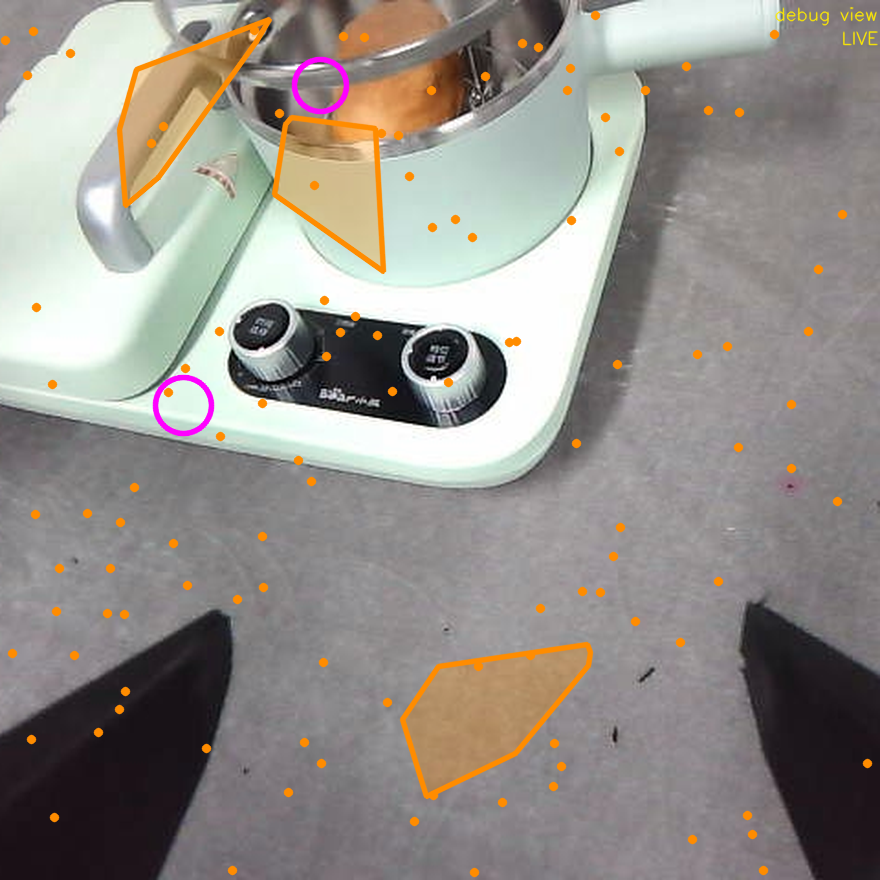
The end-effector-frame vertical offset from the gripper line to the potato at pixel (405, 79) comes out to nine centimetres up.
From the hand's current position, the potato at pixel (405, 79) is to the left.
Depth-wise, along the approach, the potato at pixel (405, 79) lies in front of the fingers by twenty-seven centimetres.
